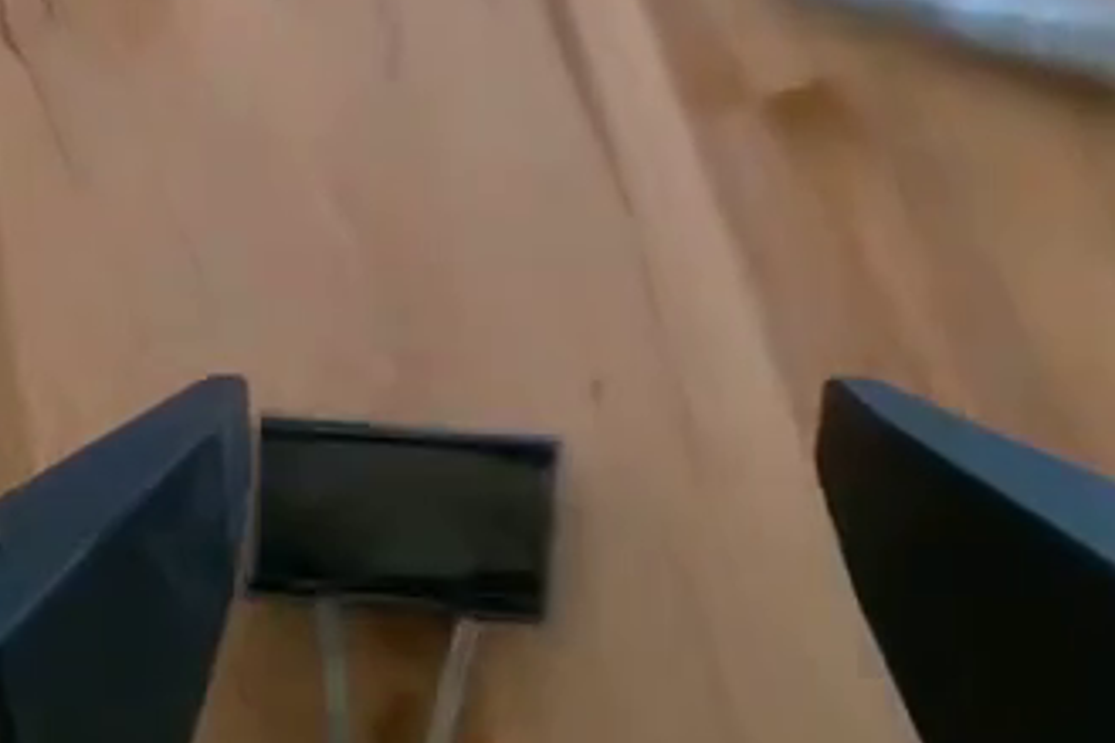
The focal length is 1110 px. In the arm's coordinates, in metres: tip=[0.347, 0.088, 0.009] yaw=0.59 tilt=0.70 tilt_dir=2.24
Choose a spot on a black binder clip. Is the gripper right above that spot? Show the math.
Black binder clip: pixel (408, 510)
Spot straight below the gripper: (549, 444)
Error right in the image ≈ -0.016 m
Error up in the image ≈ -0.007 m
Image right, in the arm's axes = (cos(yaw), sin(yaw)) = (cos(0.59), sin(0.59)) = (0.831, 0.556)
Image up, in the arm's axes = (-sin(yaw), cos(yaw)) = (-0.556, 0.831)
Move = error right × image right + error up × image up = -0.016 × (0.831, 0.556) + (-0.007) × (-0.556, 0.831) = (-0.009, -0.015) m
New position = tip + move = (0.347, 0.088) + (-0.009, -0.015) = (0.338, 0.073) m
Length of the move = √((-0.009)² + (-0.015)²) = 0.017 m
Lined up (within 0.02 m)? 0.017 < 0.02, so yes
